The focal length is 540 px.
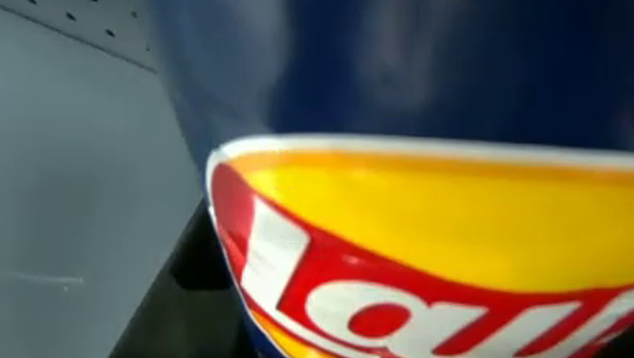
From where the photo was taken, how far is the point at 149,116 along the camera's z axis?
0.289 m

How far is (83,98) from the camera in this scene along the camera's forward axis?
0.293 metres

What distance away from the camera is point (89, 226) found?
0.855ft

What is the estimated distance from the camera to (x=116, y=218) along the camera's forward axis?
0.263 meters

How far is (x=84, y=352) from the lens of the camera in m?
0.234

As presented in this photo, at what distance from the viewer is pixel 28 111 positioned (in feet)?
0.952

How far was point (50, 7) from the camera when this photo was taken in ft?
0.887

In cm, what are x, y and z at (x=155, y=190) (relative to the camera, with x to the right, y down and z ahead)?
(-7.8, 0.5, 26.9)

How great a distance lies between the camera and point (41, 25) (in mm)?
287

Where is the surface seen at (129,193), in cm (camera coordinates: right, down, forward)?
(-9.1, 0.6, 26.9)

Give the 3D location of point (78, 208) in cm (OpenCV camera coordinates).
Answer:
(-11.3, 1.3, 26.5)

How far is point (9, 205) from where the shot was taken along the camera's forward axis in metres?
0.266
